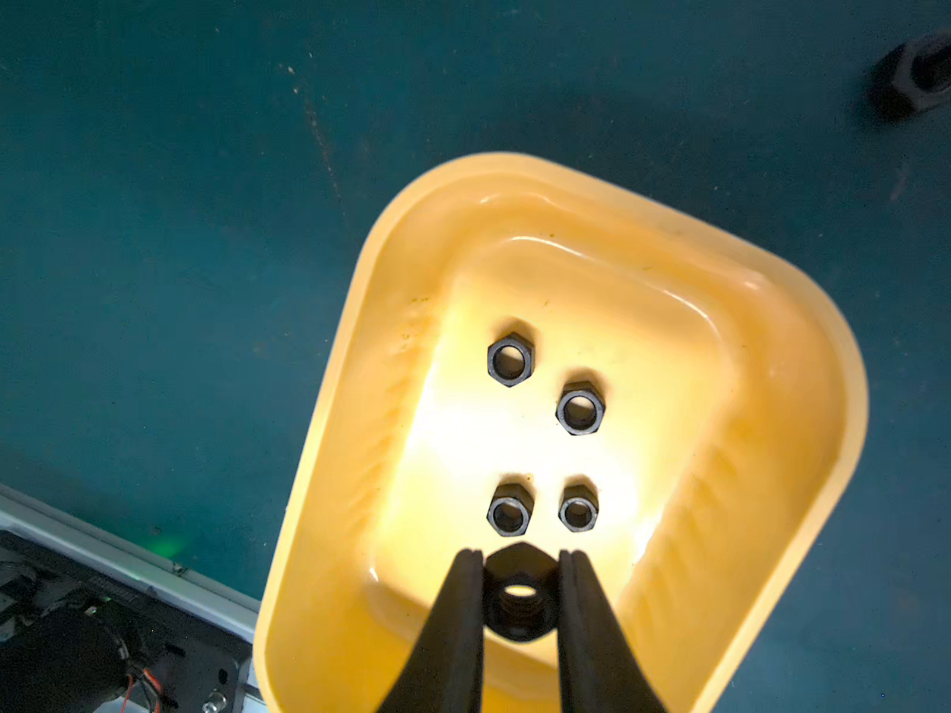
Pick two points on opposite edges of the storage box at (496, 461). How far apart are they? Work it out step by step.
Actual size ≈ 16.8 cm
Edge pixels: (316, 409), (807, 551)
Apparent size = √((807 − 316)² + (551 − 409)²) = 511 px
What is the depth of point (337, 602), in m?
0.203
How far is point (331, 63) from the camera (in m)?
0.194
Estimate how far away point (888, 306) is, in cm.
17.1
